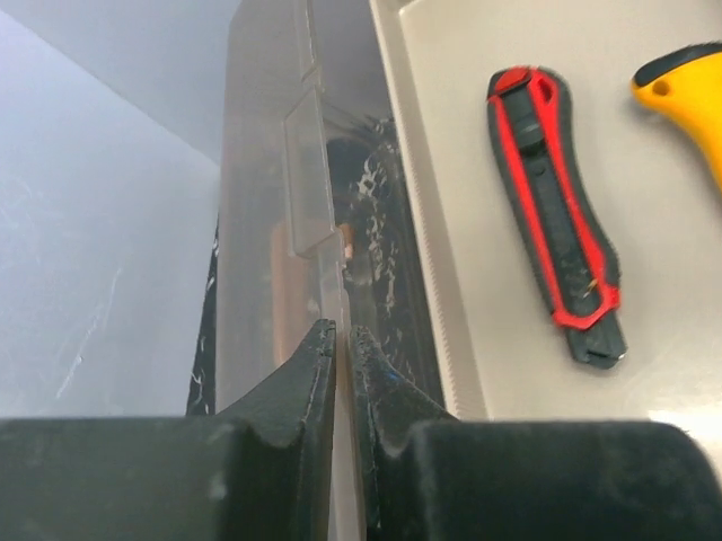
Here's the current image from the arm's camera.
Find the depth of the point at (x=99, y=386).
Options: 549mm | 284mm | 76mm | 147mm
549mm
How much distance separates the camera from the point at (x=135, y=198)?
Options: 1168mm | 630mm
630mm
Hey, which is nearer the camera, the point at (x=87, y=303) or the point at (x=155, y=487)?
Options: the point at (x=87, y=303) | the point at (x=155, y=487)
the point at (x=155, y=487)
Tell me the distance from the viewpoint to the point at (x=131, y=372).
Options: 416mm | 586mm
586mm
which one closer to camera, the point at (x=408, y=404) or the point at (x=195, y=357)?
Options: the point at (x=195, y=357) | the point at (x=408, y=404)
the point at (x=408, y=404)
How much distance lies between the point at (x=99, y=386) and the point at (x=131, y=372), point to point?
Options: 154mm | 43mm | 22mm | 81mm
43mm
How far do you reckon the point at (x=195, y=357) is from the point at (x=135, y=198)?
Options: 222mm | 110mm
222mm
